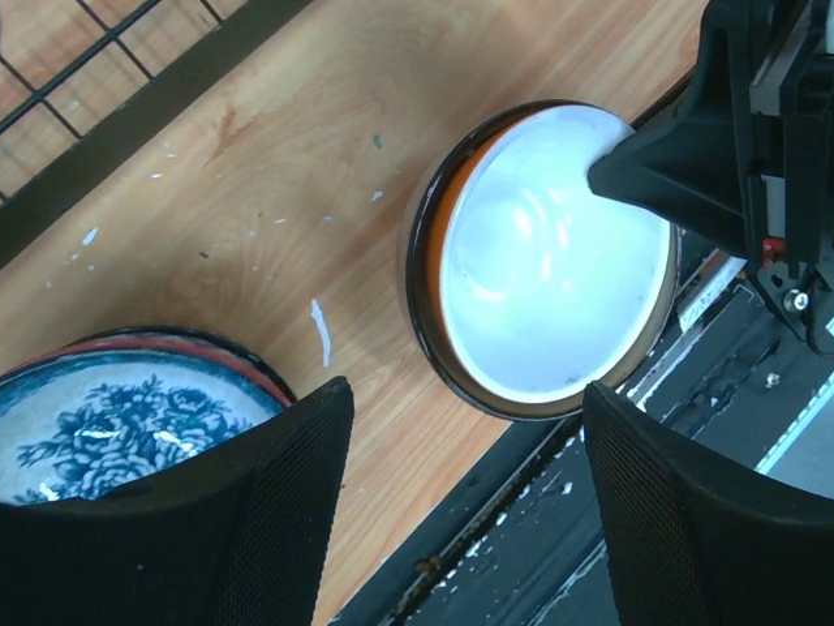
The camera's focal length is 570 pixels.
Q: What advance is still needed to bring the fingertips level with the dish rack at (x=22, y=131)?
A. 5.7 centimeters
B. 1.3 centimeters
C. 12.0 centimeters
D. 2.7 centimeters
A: C. 12.0 centimeters
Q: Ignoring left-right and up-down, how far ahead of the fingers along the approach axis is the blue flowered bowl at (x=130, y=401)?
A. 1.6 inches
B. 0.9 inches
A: B. 0.9 inches
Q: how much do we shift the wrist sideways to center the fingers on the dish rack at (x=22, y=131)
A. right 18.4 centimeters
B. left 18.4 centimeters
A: B. left 18.4 centimeters
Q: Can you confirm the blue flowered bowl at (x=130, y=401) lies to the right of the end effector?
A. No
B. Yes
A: A. No
